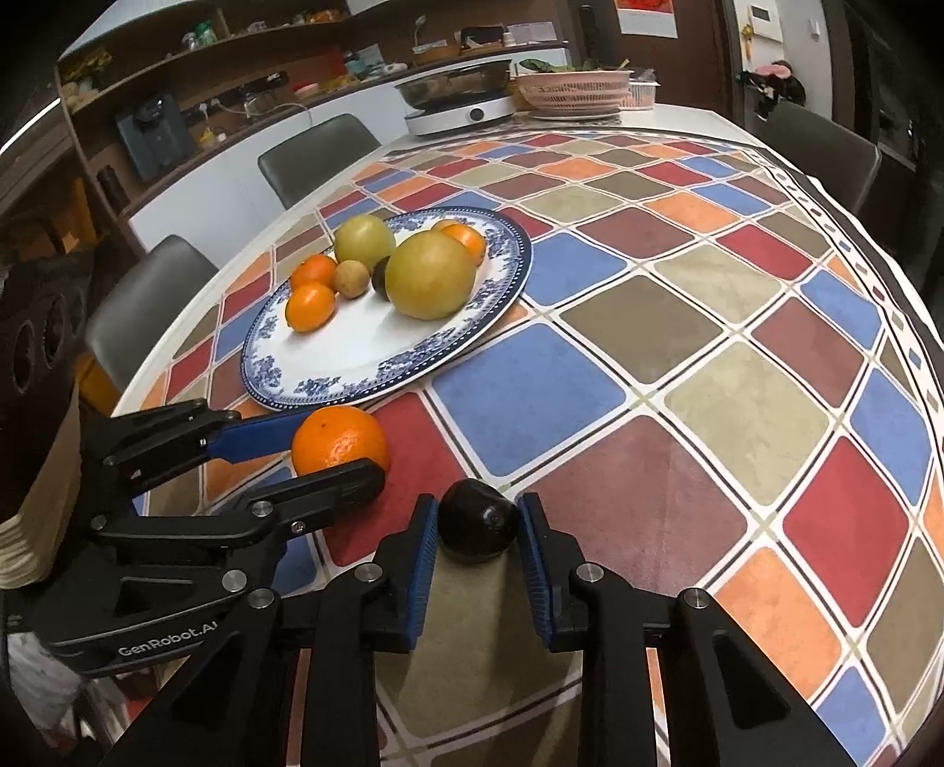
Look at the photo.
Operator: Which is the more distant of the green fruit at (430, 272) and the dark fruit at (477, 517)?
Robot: Seen from the camera, of the green fruit at (430, 272) and the dark fruit at (477, 517) the further one is the green fruit.
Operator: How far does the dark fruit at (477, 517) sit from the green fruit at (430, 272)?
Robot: The real-world distance between the green fruit at (430, 272) and the dark fruit at (477, 517) is approximately 12.1 cm.
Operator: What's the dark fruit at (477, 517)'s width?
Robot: A gripper closing on the dark fruit at (477, 517) needs an opening of about 2.7 cm.
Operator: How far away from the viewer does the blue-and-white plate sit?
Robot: Looking through the camera, the blue-and-white plate is about 20.0 cm away.
